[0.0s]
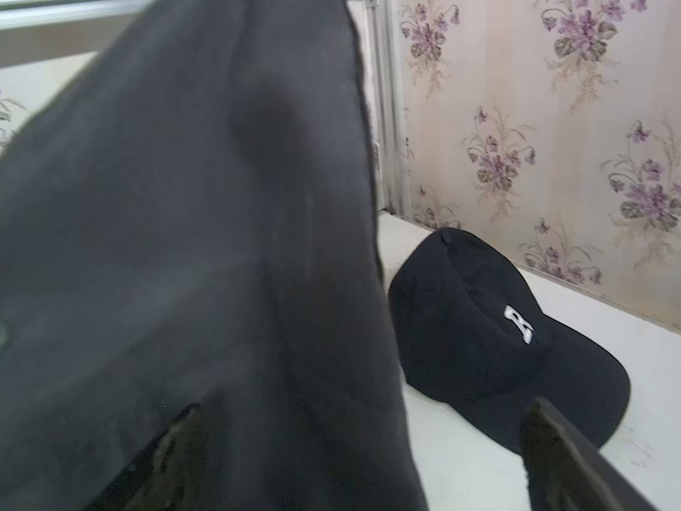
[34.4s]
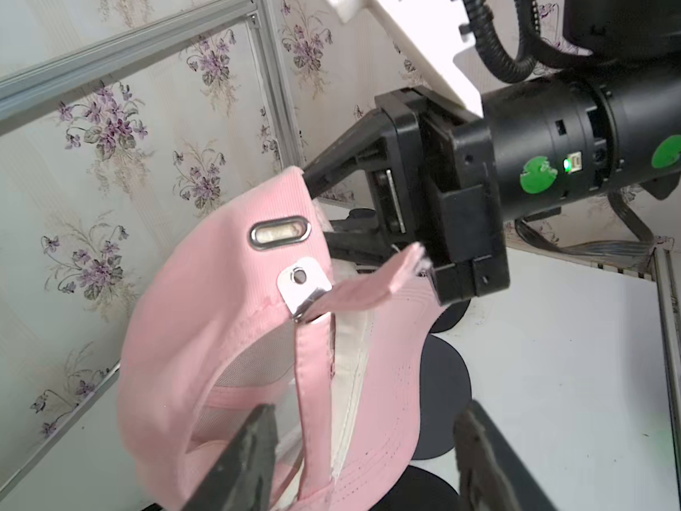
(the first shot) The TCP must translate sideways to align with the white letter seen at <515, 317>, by 14.8 centimeters right.
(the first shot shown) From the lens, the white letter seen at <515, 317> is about 38.6 centimeters away.
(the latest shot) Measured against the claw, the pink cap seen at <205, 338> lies left.
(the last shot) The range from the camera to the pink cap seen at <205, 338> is 14.1 centimeters.
